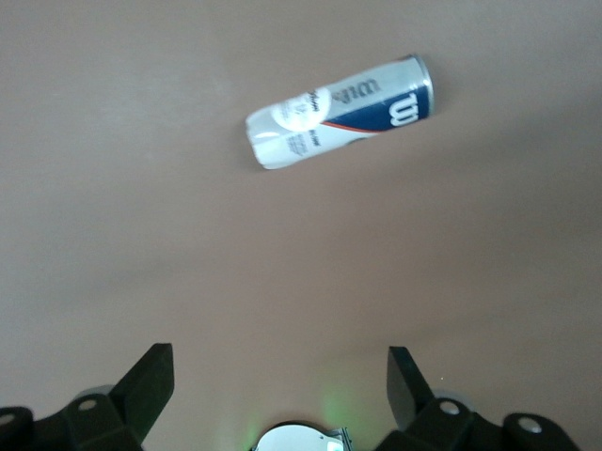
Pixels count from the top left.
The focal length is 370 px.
Operator: does the can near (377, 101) fall within 20 cm of gripper tips
Write 1 for yes and 0 for no.
Robot: 0
